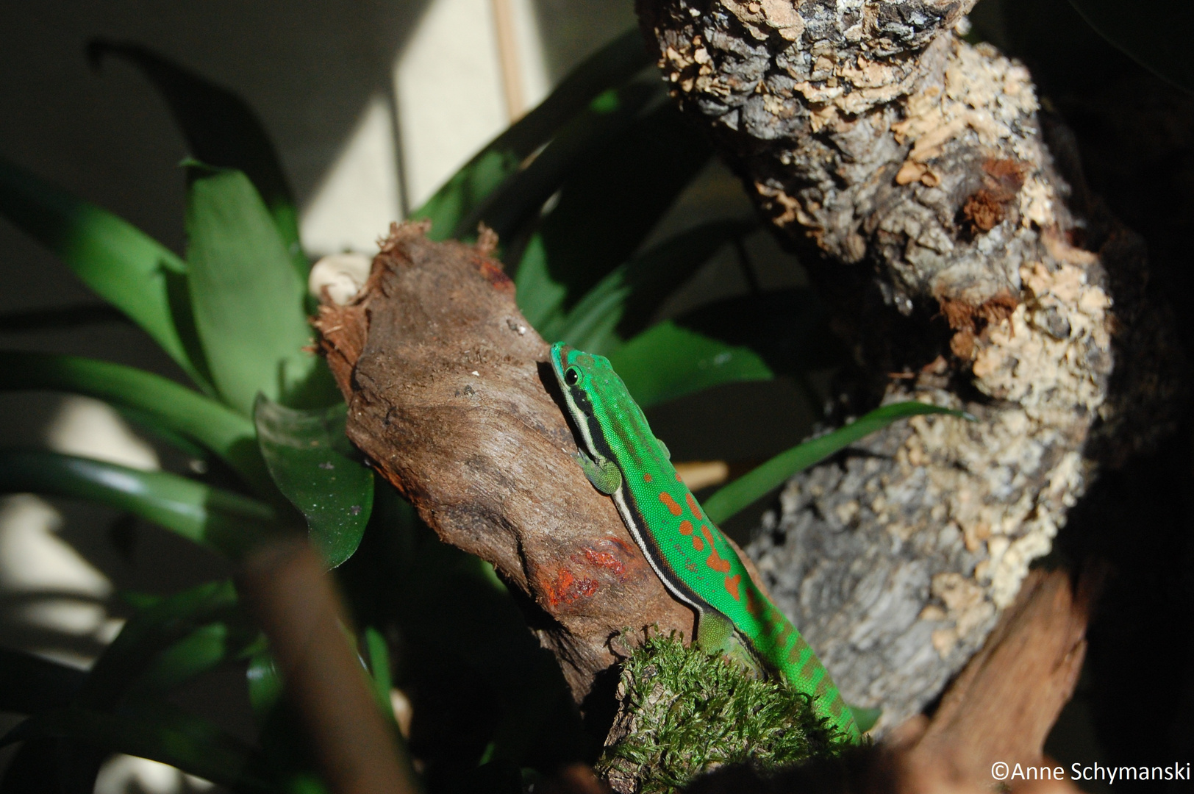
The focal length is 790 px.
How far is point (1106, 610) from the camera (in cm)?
17.5
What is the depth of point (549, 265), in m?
0.183
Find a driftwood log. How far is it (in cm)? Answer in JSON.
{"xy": [489, 445], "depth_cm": 11.6}
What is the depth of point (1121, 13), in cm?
13.7
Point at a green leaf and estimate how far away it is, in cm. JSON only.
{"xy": [809, 457], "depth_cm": 13.9}
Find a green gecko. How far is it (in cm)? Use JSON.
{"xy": [684, 535], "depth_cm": 13.0}
